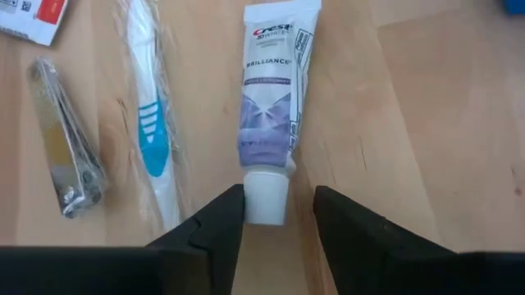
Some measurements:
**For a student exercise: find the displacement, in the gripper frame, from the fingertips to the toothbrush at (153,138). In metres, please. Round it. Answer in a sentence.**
The toothbrush is 0.06m to the left, 0.02m up and 0.01m forward.

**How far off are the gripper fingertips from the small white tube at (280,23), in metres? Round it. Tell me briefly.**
Around 0.07m, I'd say.

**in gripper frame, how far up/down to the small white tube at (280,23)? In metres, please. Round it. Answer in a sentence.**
The gripper's vertical error to the small white tube at (280,23), expressed in its own frame, is 0.07m up.

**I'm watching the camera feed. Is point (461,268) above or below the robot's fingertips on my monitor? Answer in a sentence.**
Point (461,268) appears below the robot's fingertips in the image.

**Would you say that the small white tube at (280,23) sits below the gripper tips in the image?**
No.

